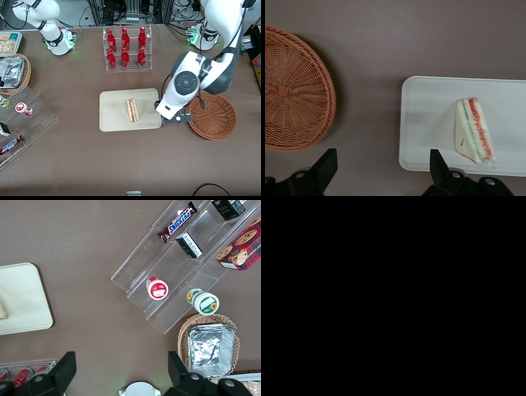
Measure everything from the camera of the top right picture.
The camera is separated from the sandwich seen at column 474, row 131 by 344 millimetres.
The vector from the sandwich seen at column 474, row 131 to the cream tray seen at column 428, row 114 has a length of 111 millimetres.
The scene depth at the cream tray seen at column 428, row 114 is 405 millimetres.
The spot at column 278, row 164 lies at a distance from the spot at column 333, row 49 of about 386 millimetres.
Measured from the camera, the reddish-brown wicker basket seen at column 293, row 110 is 405 millimetres away.
The camera sees the spot at column 280, row 73 at a depth of 380 millimetres.
